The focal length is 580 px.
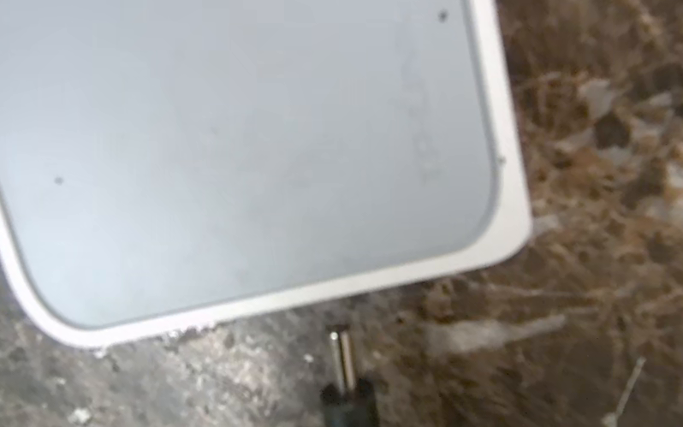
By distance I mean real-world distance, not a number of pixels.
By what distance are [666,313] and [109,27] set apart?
0.304 ft

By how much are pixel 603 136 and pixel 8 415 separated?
0.381ft

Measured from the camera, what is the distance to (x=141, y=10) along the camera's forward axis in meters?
0.07

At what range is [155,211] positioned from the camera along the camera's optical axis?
0.08 m

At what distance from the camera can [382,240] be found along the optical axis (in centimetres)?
7.6

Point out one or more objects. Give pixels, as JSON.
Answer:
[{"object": "plug", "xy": [350, 414]}]

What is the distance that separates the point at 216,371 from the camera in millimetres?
104

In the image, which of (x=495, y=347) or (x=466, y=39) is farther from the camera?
(x=495, y=347)

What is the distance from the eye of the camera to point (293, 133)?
0.07m

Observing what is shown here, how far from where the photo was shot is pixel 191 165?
0.08 m

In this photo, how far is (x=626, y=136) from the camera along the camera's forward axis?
8.7cm

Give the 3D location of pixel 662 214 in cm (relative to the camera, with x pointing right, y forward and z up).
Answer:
(5.1, 8.9, 0.0)

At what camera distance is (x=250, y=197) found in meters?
0.08

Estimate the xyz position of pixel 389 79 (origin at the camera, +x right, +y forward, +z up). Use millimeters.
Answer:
(6, 72, 16)

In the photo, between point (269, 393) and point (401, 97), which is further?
point (269, 393)
